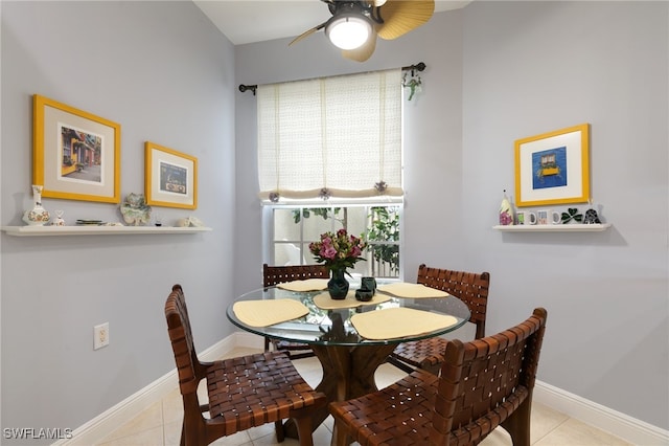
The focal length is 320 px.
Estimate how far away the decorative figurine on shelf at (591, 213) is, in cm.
179.6
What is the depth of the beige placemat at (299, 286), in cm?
196.2
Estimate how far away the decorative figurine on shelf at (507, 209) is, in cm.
220.5
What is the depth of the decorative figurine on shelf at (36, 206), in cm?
137.5
